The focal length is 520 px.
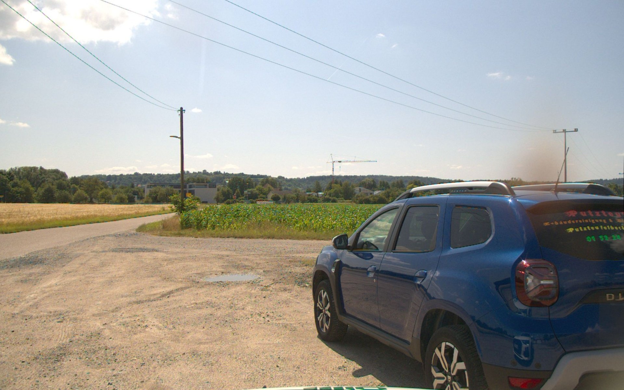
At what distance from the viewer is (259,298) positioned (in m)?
8.52

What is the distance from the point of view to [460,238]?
4014 mm

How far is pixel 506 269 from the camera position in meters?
3.30

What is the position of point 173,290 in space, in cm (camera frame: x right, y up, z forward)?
(-252, -166, 923)

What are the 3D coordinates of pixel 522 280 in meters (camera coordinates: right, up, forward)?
(1.22, -0.50, 3.11)

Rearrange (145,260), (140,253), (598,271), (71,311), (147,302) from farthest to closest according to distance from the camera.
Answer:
1. (140,253)
2. (145,260)
3. (147,302)
4. (71,311)
5. (598,271)

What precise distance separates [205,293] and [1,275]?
4737mm

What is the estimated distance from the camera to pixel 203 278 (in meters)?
11.0

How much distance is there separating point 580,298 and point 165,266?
10.7 m

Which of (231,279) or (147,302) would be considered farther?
(231,279)

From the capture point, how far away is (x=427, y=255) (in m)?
4.21

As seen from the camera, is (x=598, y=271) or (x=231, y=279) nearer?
(x=598, y=271)

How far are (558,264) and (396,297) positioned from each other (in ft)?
5.84

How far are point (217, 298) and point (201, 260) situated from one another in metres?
5.35

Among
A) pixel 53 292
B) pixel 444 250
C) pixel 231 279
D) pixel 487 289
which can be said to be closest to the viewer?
pixel 487 289

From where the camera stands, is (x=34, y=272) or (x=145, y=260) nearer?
(x=34, y=272)

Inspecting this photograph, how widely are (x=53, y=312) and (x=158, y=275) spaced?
349cm

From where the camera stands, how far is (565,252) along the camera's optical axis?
10.4ft

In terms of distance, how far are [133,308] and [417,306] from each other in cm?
500

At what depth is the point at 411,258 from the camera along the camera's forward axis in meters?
4.35

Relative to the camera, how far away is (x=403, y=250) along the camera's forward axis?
462 cm

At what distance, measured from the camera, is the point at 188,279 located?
10668mm

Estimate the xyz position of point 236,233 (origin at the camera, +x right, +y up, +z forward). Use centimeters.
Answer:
(-326, -160, 2123)
